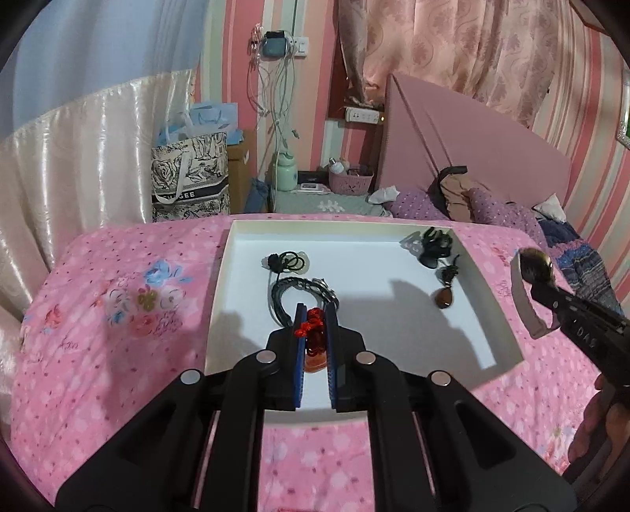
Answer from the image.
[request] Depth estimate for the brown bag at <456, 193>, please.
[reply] 956 mm.
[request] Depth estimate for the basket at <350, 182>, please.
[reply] 1026 mm.
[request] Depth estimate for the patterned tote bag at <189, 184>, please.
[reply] 588 mm.
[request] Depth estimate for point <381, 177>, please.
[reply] 989 mm.
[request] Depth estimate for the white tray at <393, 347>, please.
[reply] 230 mm.
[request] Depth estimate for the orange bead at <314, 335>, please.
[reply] 107 mm.
